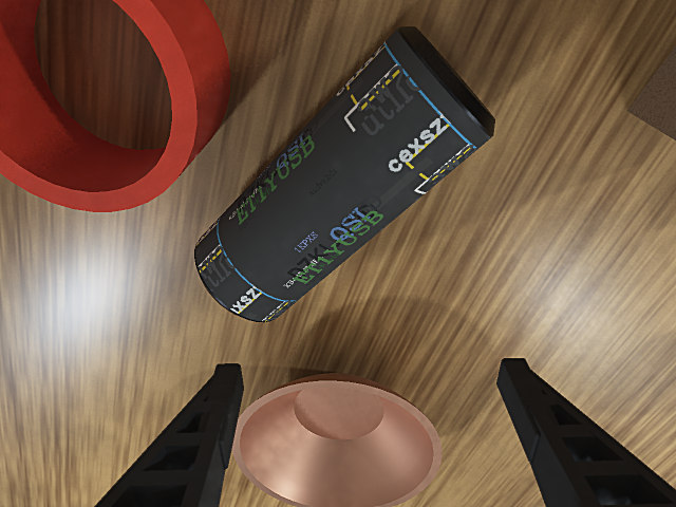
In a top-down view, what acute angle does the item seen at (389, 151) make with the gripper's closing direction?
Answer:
46°
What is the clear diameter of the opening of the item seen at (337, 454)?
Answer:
11.5 centimetres
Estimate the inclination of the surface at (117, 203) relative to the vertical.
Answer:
90°
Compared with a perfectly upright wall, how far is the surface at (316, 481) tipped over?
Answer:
40°
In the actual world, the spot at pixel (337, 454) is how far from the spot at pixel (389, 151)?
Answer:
23.5 centimetres
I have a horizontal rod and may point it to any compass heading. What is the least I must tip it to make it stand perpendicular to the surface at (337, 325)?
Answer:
90°
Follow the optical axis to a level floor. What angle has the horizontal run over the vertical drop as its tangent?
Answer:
32°
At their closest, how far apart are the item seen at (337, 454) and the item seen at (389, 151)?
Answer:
4.4 centimetres
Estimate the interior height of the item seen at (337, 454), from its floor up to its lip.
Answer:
3.3 centimetres
